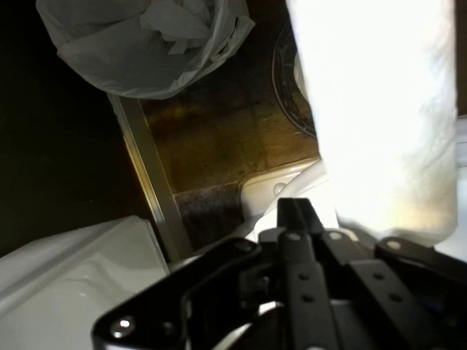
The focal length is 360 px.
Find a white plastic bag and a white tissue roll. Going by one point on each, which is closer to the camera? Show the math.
White plastic bag: at (121, 38), depth: about 60.7 cm
White tissue roll: at (400, 80), depth: about 13.7 cm
Depths: 13.7 < 60.7
Closer: white tissue roll
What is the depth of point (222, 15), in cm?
46.4
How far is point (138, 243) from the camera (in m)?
0.437
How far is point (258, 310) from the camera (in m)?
0.123
